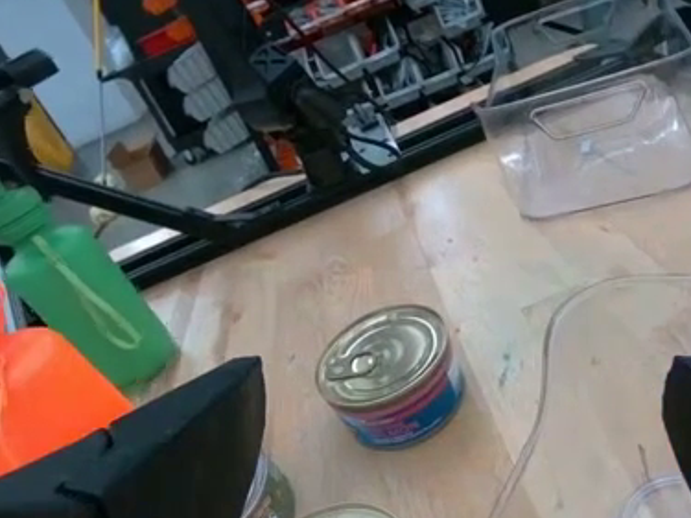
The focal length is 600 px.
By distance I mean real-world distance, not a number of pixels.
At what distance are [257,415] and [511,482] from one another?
0.742 ft

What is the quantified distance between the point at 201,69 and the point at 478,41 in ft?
5.155

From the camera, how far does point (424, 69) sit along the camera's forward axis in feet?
7.381

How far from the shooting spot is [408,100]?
7.297 feet

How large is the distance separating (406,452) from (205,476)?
271 mm

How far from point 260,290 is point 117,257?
0.306 m

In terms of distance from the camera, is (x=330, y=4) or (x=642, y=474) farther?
(x=330, y=4)

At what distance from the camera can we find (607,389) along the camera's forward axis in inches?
12.13

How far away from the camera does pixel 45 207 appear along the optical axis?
1.606 ft

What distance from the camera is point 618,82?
15.42 inches

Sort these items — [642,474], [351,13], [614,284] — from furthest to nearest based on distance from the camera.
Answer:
[351,13] → [614,284] → [642,474]

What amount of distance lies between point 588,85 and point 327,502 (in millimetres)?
315

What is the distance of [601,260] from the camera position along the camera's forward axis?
1.317ft

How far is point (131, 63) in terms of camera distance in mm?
3809

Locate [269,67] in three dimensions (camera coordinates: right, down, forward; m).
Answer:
(-0.073, -0.190, 0.610)

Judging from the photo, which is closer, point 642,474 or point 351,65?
point 642,474

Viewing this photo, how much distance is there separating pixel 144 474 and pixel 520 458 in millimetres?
265

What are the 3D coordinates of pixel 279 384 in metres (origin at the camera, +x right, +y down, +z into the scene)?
(-0.048, 0.093, 0.446)

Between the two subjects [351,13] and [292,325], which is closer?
[292,325]

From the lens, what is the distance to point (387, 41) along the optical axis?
219.0cm

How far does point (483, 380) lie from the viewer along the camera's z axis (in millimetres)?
356

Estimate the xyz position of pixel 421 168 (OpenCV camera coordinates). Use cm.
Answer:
(8.7, -10.2, 67.8)

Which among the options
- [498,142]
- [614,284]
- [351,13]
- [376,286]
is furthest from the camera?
[351,13]
